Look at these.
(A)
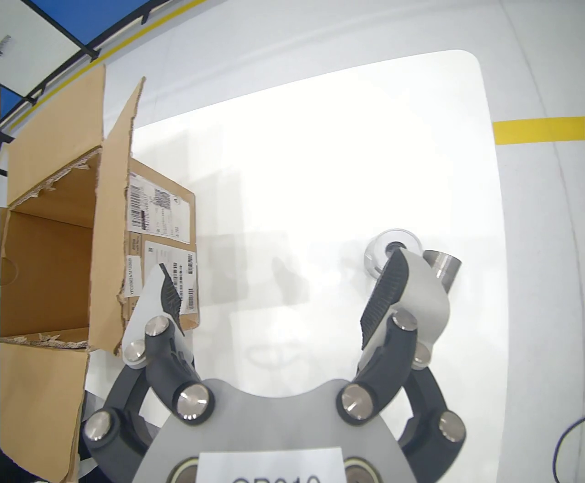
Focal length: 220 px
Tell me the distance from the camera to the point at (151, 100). Its depth is about 155 cm.
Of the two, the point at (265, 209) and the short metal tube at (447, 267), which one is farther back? The point at (265, 209) is further.
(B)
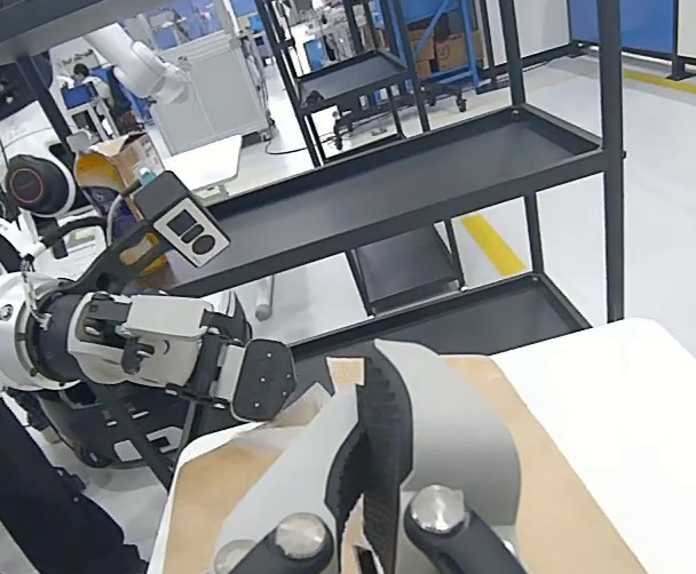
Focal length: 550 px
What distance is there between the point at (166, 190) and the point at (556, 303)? Just about 82 cm.
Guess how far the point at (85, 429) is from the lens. Estimated at 130 cm.
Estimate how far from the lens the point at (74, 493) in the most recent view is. Maybe 94 cm.
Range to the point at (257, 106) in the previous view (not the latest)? 38 cm, roughly.
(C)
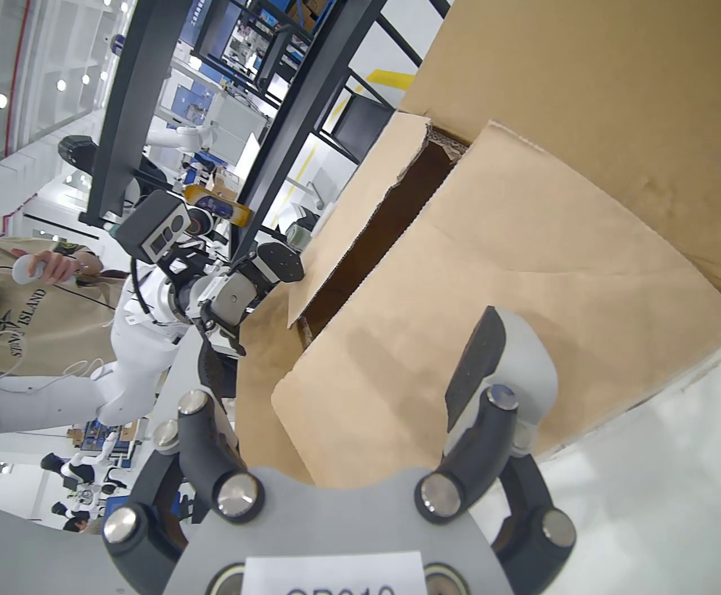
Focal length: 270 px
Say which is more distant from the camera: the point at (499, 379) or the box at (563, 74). Looks like the box at (563, 74).
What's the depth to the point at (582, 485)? Looks like 21 cm.
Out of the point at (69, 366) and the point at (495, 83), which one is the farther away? I'd go with the point at (69, 366).
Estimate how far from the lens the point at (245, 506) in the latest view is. 5 cm or so.
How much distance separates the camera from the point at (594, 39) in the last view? 12 cm or so.
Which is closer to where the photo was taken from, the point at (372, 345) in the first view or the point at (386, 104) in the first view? The point at (372, 345) in the first view is nearer the lens.
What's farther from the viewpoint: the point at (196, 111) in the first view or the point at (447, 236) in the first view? The point at (196, 111) in the first view, by depth.
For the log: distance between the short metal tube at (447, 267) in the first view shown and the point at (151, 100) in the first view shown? Just about 204 cm.
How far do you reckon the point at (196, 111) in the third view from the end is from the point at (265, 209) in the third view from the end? Roughly 28 cm.
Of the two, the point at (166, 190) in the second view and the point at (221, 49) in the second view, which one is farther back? The point at (221, 49) in the second view.
